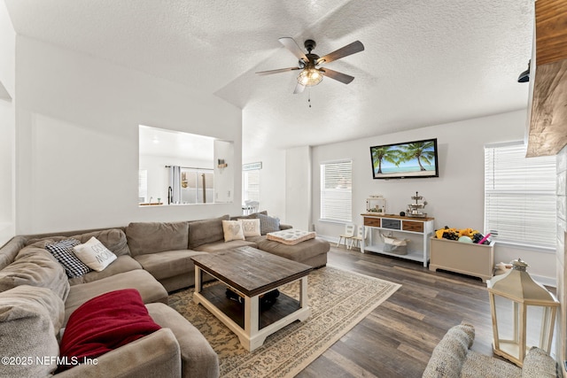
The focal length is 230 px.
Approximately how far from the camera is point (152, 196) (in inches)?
290

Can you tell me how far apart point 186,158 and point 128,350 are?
24.9 feet

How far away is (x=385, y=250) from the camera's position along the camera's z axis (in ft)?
14.4

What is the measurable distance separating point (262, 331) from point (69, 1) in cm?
324

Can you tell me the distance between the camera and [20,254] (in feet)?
6.20

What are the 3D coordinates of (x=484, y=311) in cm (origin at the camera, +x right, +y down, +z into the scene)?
(212, 129, 240)

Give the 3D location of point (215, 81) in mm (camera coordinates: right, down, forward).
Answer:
(-982, -1566, 3291)

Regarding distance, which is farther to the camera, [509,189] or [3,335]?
[509,189]

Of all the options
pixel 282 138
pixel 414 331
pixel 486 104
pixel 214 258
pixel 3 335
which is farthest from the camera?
pixel 282 138

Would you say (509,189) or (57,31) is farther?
(509,189)

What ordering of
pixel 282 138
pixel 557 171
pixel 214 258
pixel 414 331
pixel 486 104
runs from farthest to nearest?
pixel 282 138
pixel 486 104
pixel 214 258
pixel 414 331
pixel 557 171

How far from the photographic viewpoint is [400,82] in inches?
115

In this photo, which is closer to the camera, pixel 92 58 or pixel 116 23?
pixel 116 23

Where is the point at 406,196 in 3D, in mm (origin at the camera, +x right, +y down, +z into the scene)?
(2396, 156, 4434)

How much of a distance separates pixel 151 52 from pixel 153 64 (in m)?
0.28

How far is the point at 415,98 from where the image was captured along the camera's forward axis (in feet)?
10.6

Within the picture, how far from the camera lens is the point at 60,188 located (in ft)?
8.55

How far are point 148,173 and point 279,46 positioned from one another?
6519mm

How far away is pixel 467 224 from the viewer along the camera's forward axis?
3766mm

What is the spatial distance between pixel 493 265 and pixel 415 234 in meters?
1.15

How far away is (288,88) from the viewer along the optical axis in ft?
11.0

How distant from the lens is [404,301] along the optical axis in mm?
2596

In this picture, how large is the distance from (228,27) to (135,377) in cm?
261
